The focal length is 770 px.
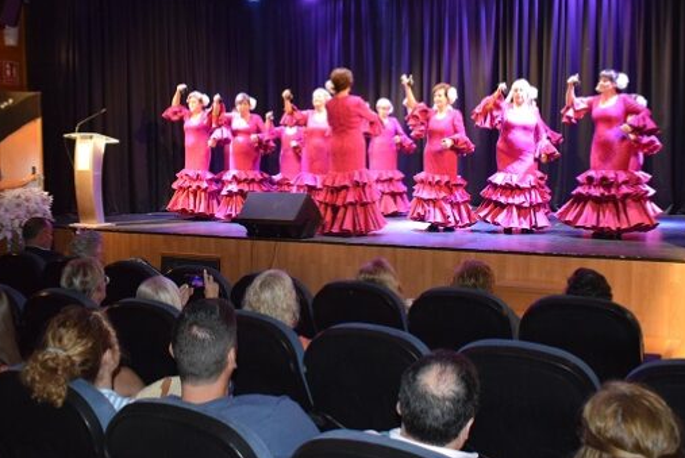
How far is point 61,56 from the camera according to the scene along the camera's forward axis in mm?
9468

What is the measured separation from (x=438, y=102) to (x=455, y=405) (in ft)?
21.2

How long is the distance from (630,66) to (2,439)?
350 inches

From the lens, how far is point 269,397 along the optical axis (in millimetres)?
2009

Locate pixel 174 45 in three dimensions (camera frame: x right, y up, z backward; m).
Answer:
(-2.39, 2.62, -10.94)

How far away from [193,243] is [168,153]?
4.05 meters

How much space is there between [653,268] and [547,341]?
2405 millimetres

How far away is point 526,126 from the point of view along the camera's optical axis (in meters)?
7.34

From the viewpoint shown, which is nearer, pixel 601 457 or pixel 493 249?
pixel 601 457

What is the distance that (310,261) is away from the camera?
6.52m

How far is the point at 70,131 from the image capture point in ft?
31.5

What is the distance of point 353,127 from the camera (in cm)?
708

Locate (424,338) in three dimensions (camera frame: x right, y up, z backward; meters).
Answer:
(0.36, -0.48, -3.37)

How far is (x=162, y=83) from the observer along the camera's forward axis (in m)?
10.8

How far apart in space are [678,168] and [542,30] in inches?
97.9

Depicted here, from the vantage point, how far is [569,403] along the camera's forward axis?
7.11 ft

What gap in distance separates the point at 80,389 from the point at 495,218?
5.79m

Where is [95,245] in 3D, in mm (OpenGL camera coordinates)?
(-1453, -95, -4517)

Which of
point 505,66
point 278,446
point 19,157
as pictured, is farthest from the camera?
point 505,66

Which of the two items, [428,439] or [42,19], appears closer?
[428,439]

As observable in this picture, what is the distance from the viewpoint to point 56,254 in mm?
5028

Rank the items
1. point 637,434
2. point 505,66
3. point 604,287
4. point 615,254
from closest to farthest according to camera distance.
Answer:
1. point 637,434
2. point 604,287
3. point 615,254
4. point 505,66

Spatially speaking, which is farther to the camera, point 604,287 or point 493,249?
point 493,249
